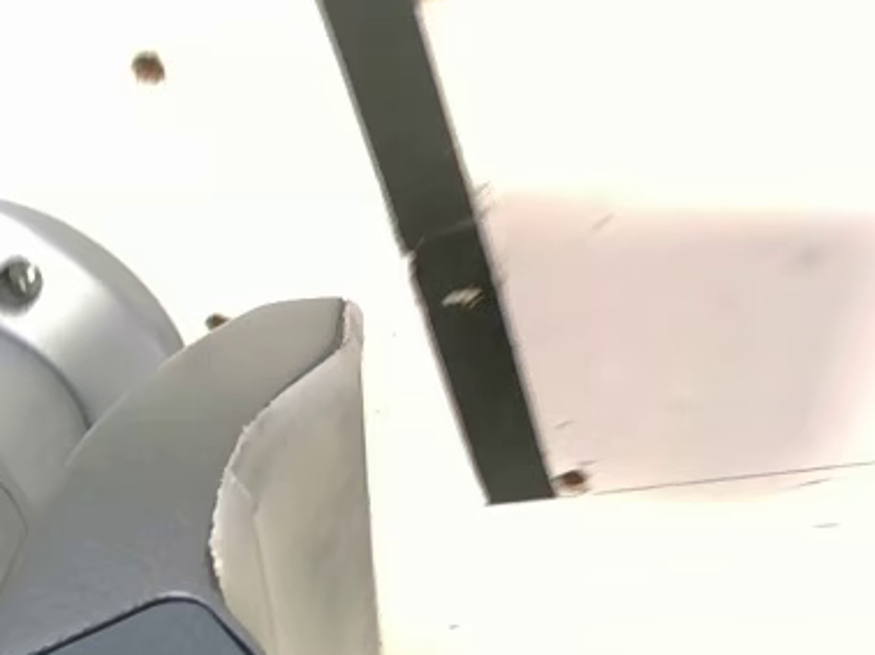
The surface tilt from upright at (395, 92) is 90 deg.
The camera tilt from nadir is 33 deg.
